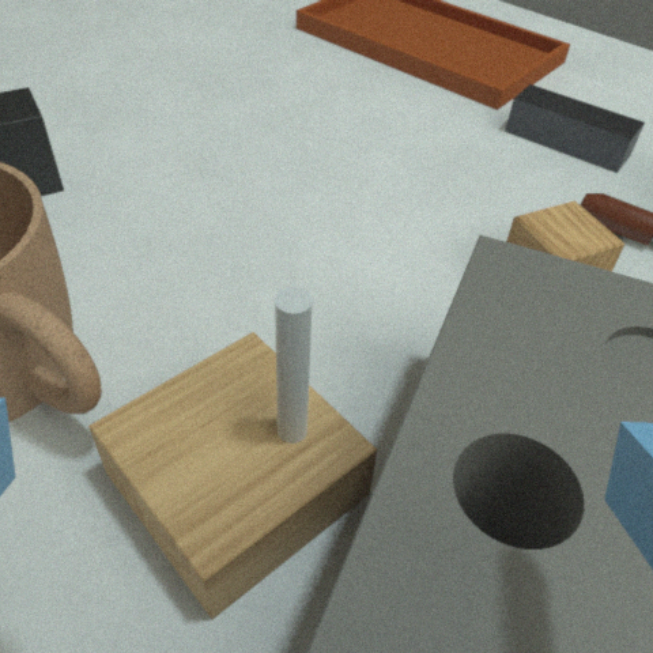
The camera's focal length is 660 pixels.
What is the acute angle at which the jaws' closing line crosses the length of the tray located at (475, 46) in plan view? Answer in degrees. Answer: approximately 39°
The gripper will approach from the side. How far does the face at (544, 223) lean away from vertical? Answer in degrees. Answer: approximately 90°
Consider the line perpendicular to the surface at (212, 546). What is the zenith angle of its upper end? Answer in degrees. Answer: approximately 0°
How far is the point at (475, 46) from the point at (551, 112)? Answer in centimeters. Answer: approximately 12.4 cm
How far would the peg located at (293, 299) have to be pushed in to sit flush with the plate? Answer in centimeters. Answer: approximately 5.8 cm
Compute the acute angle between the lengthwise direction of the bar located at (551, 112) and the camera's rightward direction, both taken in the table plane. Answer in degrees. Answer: approximately 36°
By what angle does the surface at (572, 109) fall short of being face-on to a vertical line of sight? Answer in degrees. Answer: approximately 0°
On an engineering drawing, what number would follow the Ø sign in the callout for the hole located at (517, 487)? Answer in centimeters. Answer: approximately 3.1 cm
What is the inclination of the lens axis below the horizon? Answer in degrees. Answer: approximately 47°
